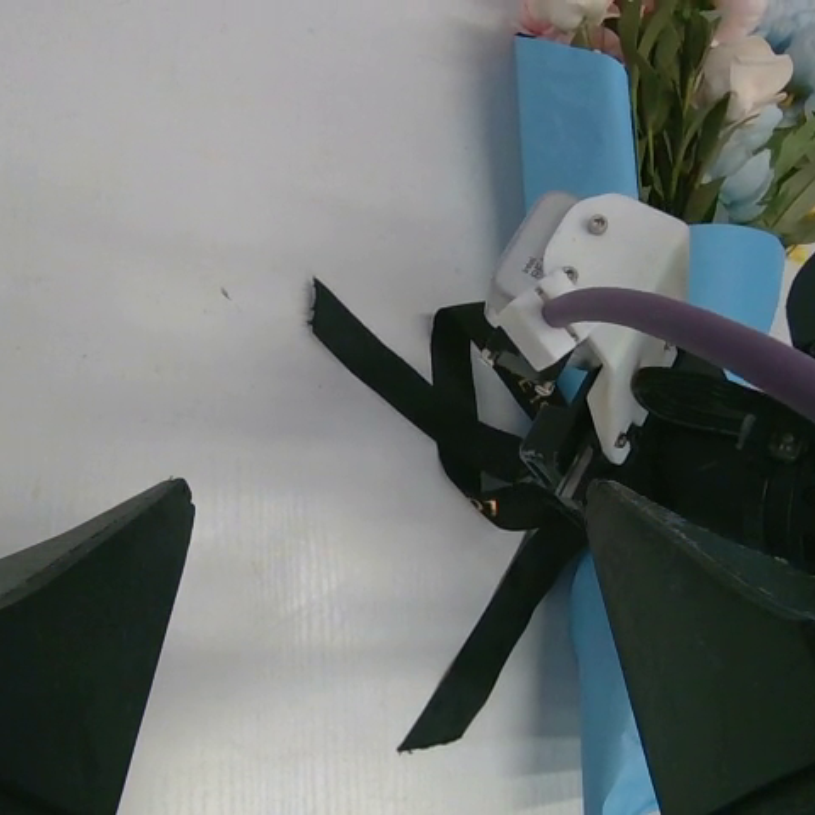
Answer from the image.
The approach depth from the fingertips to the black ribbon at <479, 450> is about 12.9 centimeters.
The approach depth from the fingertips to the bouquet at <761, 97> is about 28.0 centimeters.
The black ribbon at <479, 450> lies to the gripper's right.
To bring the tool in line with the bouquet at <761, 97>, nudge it right.
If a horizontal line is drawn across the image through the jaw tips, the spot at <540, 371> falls above it.
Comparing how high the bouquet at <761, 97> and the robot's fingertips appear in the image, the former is higher.
